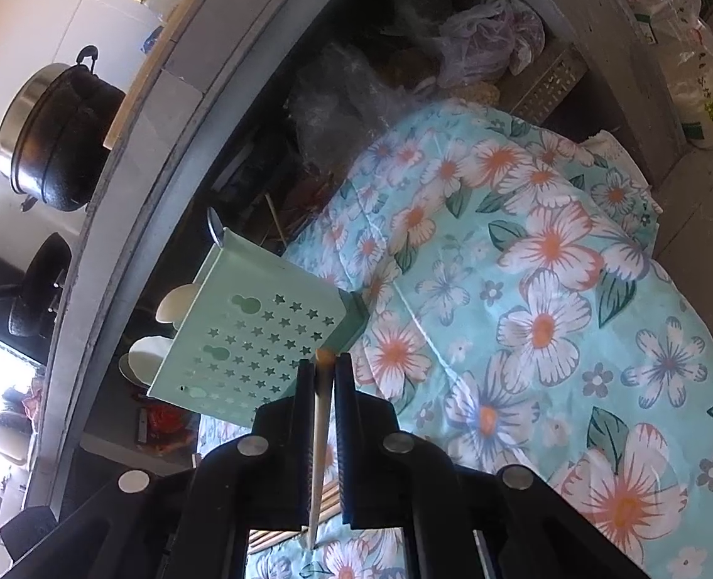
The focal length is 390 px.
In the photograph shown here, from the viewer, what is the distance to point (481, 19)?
0.46 metres

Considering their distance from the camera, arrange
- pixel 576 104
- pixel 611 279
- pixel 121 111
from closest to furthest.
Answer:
pixel 611 279 → pixel 121 111 → pixel 576 104

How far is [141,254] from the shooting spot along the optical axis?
1.628 feet

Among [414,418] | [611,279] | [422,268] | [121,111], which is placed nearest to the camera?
[611,279]

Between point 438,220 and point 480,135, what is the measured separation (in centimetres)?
10.1

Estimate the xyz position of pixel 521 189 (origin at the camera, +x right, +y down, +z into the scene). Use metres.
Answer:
(0.126, -0.074, 0.267)

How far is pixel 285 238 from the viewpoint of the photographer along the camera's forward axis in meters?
0.66

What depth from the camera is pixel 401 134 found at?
1.451 ft

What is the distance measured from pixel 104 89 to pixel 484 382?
75.4 cm

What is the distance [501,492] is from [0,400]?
1781 millimetres

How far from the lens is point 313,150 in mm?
612

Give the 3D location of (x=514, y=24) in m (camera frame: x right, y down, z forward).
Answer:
(0.253, -0.397, 0.452)

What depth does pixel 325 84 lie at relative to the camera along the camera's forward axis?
0.56 metres

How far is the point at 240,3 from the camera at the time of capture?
0.29 meters

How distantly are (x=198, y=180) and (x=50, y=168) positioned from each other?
335 mm

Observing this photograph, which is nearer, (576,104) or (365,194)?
(365,194)

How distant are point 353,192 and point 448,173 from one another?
167 millimetres

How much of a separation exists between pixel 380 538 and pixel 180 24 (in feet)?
1.54

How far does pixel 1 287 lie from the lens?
531 mm

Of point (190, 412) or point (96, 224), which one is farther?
point (190, 412)

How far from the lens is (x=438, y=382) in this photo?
251mm

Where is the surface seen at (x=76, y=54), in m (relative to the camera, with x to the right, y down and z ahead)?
(-0.702, -0.603, 0.654)

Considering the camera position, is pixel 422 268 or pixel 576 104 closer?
pixel 422 268
